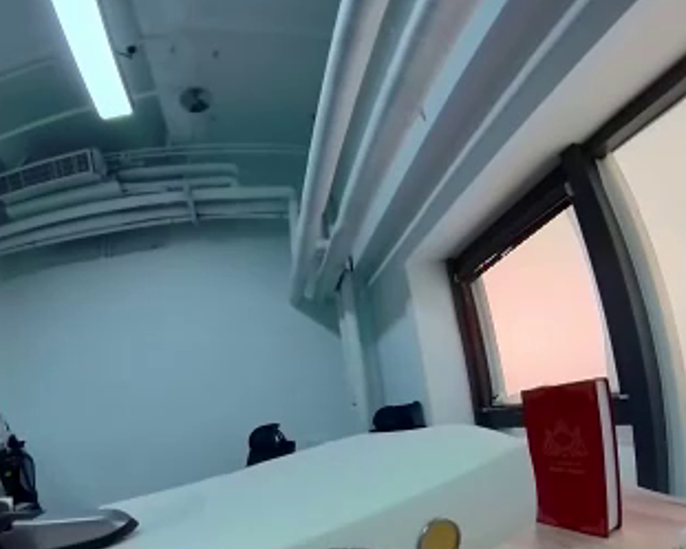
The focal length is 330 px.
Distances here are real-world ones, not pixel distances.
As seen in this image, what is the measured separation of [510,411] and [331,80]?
1.46 metres

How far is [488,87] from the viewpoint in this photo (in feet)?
3.57

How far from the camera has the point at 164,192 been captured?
2353 mm

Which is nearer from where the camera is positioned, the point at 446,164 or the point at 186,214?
the point at 446,164

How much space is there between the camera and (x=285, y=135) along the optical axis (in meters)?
2.71

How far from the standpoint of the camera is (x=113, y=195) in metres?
2.25

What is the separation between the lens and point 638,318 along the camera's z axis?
790 mm

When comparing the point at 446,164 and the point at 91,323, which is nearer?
the point at 446,164

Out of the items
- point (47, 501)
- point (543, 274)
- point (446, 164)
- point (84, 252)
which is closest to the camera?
point (543, 274)

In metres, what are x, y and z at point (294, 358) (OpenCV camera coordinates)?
(-0.366, 0.613, 2.414)

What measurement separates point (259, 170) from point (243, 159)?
0.15m

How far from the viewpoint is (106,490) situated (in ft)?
5.74

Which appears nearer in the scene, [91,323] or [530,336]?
[530,336]

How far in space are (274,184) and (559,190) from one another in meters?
2.08

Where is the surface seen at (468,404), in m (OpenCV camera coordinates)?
(0.645, 0.631, 1.525)

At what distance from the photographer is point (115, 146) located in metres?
2.37

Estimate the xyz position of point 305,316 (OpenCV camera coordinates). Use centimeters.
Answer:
(-29.2, 31.7, 257.4)

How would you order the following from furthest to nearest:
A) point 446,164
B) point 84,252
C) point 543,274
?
1. point 84,252
2. point 446,164
3. point 543,274

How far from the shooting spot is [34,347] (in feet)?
6.85

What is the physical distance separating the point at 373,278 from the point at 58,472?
9.086 ft

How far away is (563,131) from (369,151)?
678mm

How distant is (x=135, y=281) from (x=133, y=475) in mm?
1495

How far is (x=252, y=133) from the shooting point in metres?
2.63
